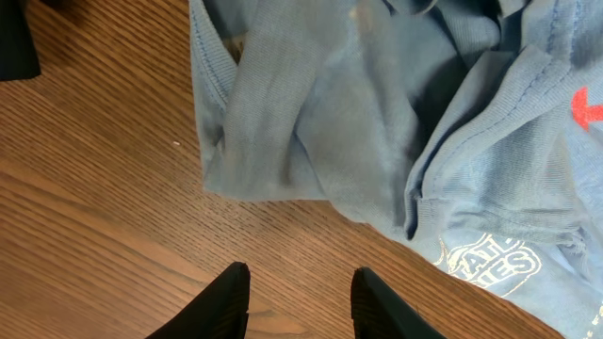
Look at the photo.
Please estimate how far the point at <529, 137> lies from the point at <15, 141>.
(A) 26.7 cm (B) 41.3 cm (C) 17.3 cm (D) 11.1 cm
(A) 26.7 cm
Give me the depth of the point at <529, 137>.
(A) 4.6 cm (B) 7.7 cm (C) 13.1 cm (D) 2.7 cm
(C) 13.1 cm
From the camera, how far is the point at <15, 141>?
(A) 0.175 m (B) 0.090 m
(A) 0.175 m
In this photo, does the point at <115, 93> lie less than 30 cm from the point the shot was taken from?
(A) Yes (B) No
(A) Yes
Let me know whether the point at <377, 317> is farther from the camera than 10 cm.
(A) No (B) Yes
(A) No
